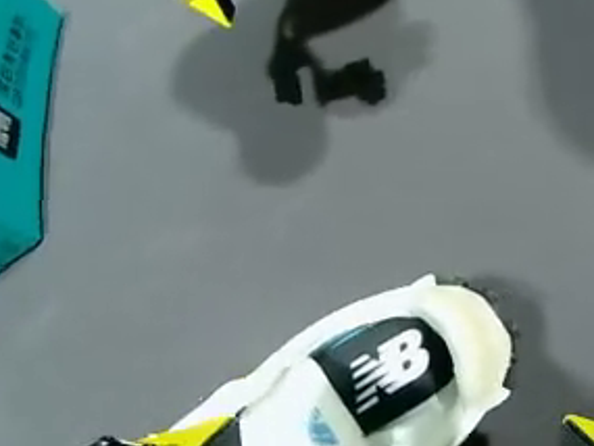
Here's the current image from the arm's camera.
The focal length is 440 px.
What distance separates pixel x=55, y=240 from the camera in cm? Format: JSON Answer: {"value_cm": 40.1}
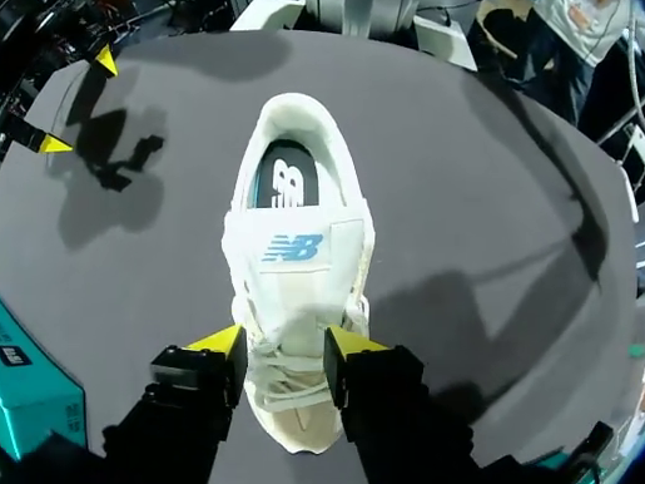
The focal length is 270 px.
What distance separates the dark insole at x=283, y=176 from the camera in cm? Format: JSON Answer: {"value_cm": 22.2}
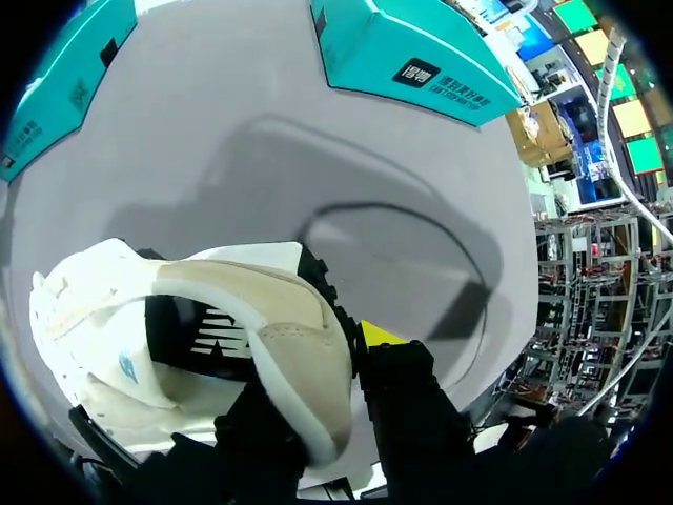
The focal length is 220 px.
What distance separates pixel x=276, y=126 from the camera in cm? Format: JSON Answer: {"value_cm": 23.0}
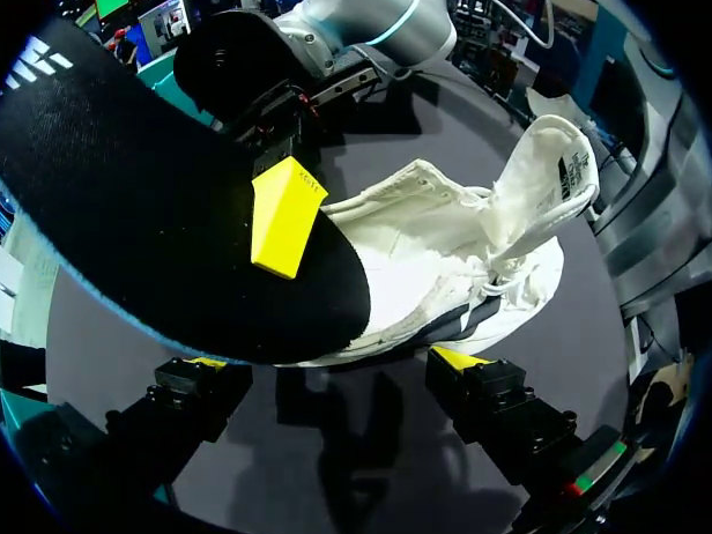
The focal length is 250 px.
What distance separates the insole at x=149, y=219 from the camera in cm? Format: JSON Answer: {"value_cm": 4.4}
